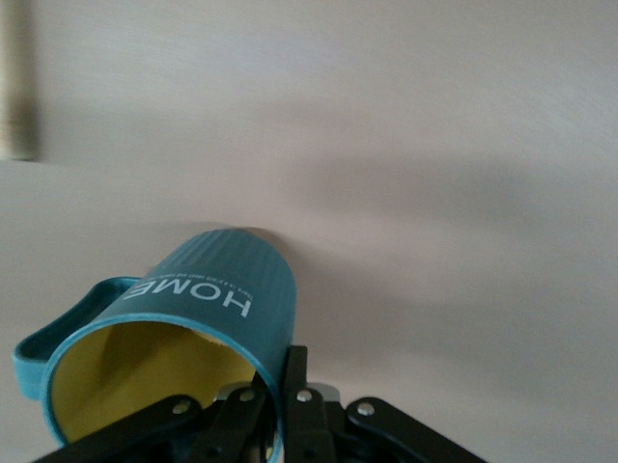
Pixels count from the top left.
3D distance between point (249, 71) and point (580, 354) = 24.3 cm.
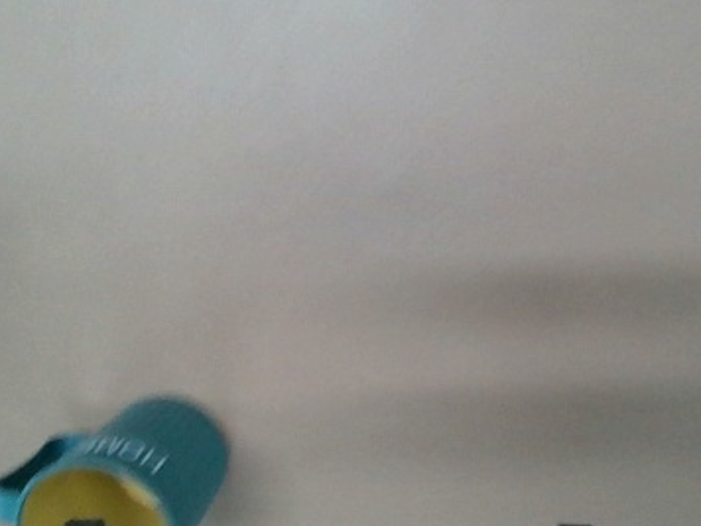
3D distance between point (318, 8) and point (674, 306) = 25.1 cm.
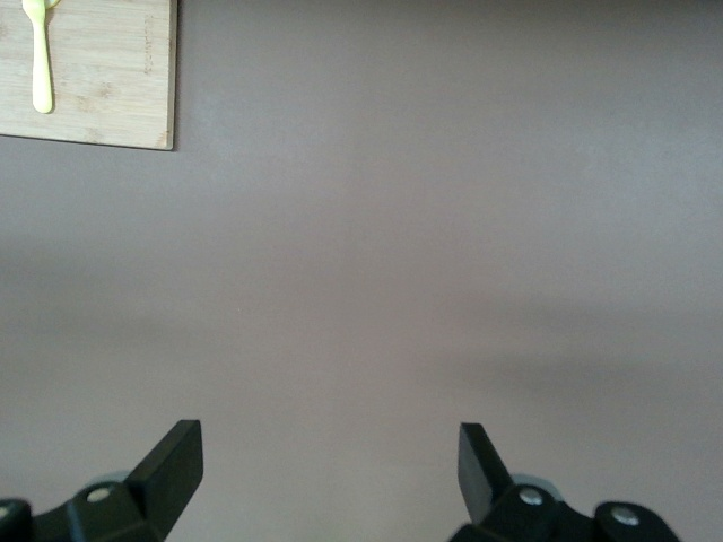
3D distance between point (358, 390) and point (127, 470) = 37.3 cm.
